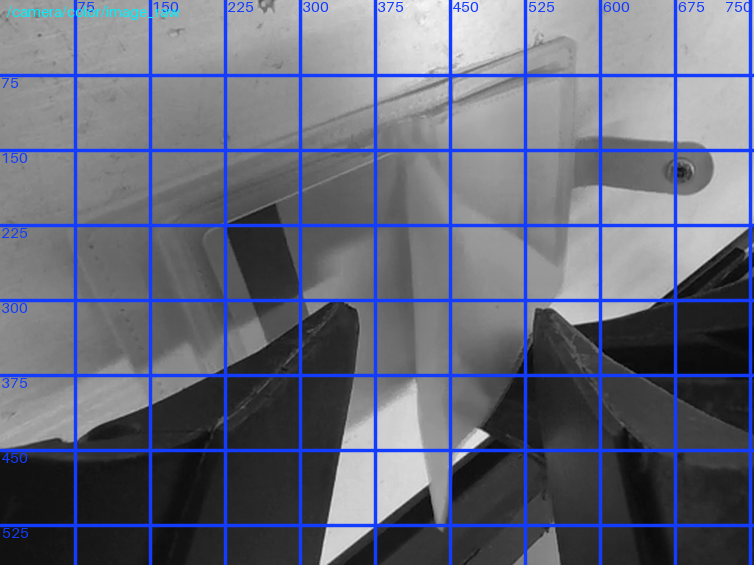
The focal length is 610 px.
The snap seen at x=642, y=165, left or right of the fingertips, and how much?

7.2cm right

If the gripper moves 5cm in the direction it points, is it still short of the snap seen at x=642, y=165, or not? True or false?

true

